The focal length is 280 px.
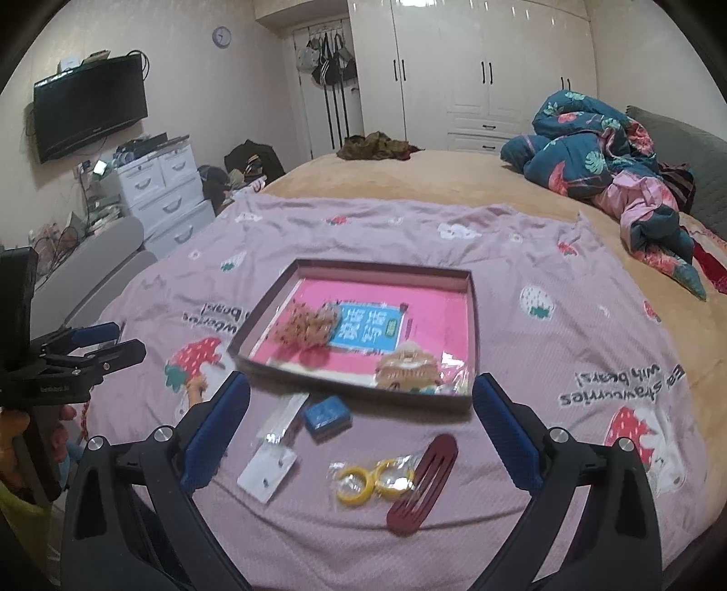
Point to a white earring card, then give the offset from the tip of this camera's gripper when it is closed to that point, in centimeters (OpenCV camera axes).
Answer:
[268,471], offset (-9.2, 13.3, 9.6)

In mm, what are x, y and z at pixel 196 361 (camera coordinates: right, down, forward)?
(-247, 94, 358)

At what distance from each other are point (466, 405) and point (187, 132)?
2343mm

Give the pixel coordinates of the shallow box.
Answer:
[472,318]

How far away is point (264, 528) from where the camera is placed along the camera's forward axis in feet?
0.604

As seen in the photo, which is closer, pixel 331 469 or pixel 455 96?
pixel 331 469

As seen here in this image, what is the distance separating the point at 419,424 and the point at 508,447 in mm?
214

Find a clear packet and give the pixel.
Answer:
[284,418]

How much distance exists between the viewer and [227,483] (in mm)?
217

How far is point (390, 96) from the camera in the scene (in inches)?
81.76

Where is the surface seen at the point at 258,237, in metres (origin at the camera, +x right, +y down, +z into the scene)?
(-0.251, -0.150, 0.639)

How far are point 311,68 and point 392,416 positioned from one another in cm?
359.9

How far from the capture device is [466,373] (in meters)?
0.312

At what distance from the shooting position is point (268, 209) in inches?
30.94

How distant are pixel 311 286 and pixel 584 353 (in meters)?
0.451

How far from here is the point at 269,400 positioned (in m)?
0.307

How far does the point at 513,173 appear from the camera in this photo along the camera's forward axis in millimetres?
1084

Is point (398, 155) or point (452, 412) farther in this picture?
point (398, 155)

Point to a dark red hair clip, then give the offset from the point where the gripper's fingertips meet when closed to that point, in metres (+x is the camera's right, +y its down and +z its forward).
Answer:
[422,484], offset (0.054, 0.131, 0.078)

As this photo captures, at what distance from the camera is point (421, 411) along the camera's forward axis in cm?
28.1

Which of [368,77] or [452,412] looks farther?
[368,77]

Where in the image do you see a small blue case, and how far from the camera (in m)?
[326, 415], 0.263 m
